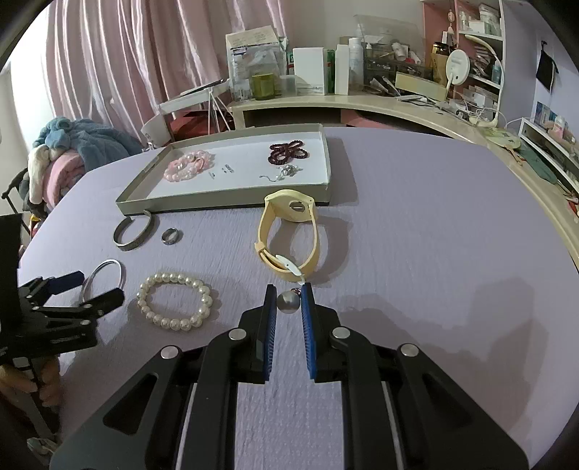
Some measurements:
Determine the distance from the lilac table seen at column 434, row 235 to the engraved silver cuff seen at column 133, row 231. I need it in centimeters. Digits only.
35.7
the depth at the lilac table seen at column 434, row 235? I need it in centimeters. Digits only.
19.3
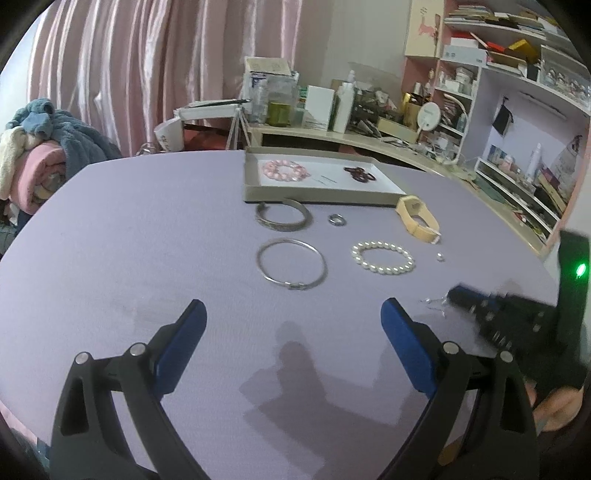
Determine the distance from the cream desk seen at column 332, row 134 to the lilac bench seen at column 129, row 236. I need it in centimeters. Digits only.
82.9
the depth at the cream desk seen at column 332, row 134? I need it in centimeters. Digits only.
84.1
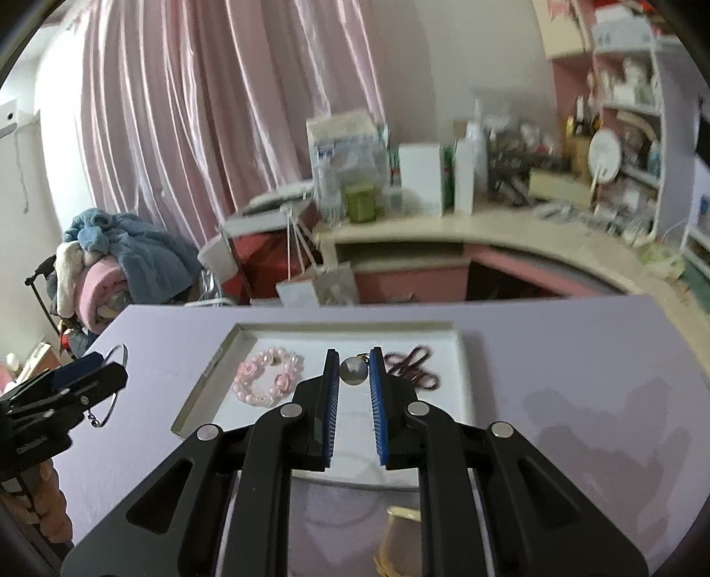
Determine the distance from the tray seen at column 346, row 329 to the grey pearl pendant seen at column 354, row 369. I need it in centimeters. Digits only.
21.8
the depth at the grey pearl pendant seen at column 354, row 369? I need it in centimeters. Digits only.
12.4
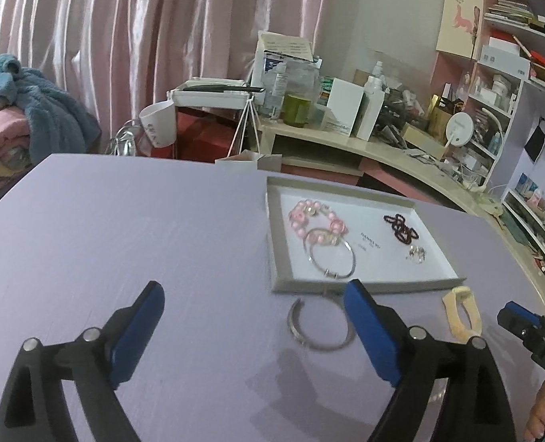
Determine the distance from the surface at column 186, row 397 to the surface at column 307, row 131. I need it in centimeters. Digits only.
73.8
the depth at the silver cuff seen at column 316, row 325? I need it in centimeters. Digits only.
22.0
